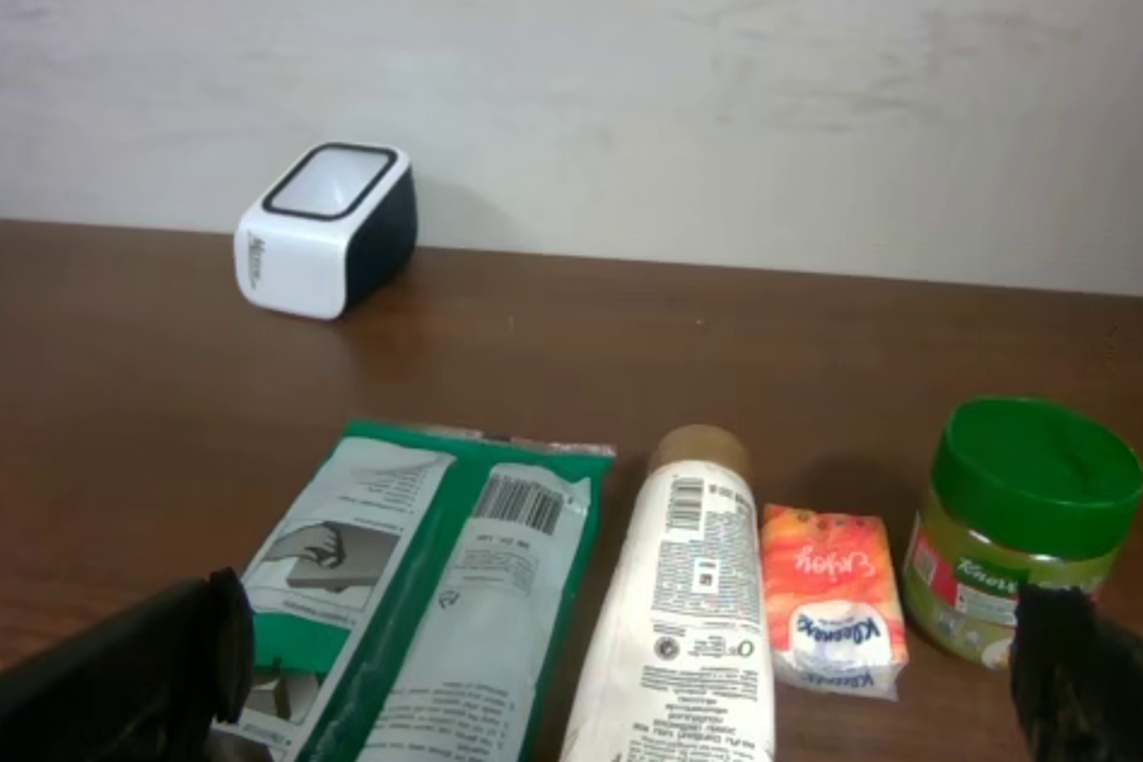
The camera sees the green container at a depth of 25.7 centimetres.
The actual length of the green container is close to 10.0 centimetres.
